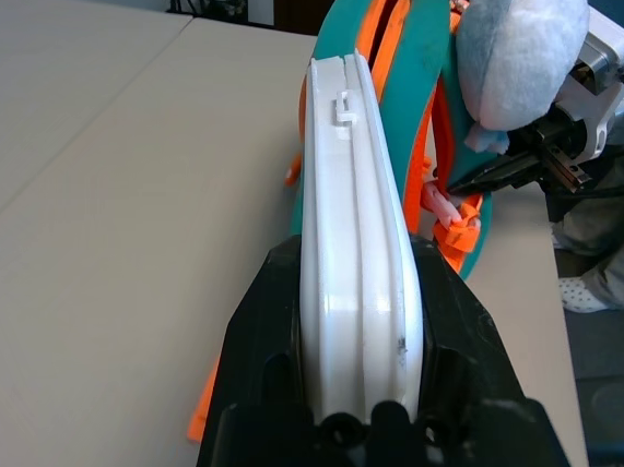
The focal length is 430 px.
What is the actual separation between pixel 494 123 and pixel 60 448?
1.198 feet

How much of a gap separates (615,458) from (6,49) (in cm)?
97.1

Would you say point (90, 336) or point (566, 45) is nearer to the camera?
point (566, 45)

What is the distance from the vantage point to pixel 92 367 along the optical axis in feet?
1.13

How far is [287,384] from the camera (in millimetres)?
80

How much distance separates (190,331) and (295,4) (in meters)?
2.30

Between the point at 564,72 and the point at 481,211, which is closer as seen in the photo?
the point at 564,72

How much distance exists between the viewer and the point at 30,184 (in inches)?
18.45

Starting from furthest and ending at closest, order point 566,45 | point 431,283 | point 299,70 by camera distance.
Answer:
point 299,70 > point 566,45 > point 431,283

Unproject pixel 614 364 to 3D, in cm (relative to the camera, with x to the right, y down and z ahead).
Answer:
(90.7, 39.5, 126.7)

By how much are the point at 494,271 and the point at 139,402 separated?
353 mm

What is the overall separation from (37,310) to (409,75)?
1.160 ft

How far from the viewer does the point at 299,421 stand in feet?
0.21

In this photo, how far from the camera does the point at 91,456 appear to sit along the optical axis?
0.992 feet

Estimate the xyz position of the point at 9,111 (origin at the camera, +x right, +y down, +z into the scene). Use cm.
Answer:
(-38.3, -15.4, 55.0)

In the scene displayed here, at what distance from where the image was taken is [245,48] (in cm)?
71.3

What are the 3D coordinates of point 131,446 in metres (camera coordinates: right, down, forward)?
(-0.128, 0.153, 0.308)

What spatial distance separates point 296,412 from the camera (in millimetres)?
64

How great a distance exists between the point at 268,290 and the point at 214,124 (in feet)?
1.67

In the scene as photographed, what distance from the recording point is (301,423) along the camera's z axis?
0.06 m

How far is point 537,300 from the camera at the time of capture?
1.390 feet

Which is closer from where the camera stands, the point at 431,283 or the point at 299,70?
the point at 431,283

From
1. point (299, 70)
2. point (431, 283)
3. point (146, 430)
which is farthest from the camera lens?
point (299, 70)
